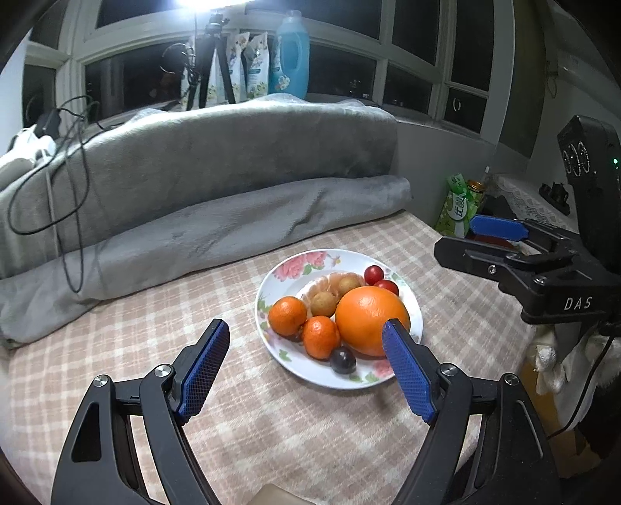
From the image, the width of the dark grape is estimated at 2.2 centimetres.
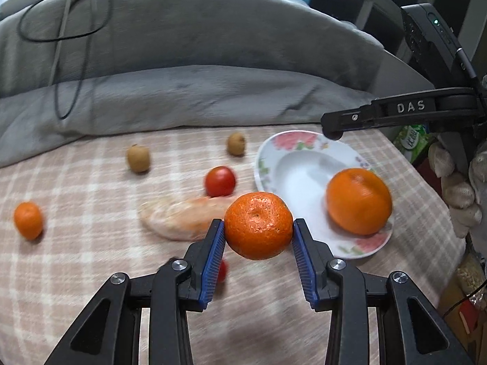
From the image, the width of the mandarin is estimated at 3.8 centimetres.
